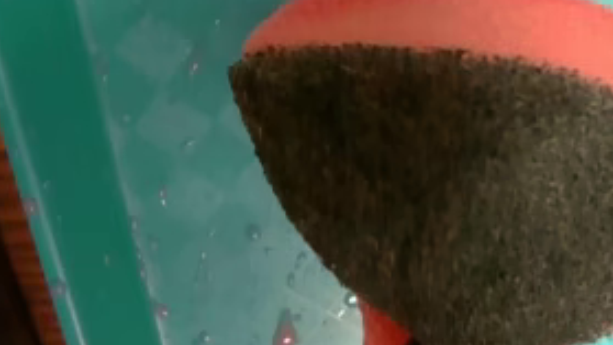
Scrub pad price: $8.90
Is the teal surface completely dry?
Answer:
No, it has droplets on it.
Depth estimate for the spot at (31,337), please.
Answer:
Approximately 7.3 inches.
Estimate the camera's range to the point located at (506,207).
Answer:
2.7 inches from the camera.
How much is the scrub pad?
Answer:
The scrub pad costs $8.90.
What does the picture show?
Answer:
It shows a close-up of a dark, rough pad with a red-orange edge over a wet teal surface with droplets.
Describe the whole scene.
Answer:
A dark, rough-textured pad with a red-orange edge fills much of the right side of the view. Behind it is a wet teal-green surface with a raised rim, dotted with water droplets. A strip of reddish-brown, wood-like surface shows at the left edge.
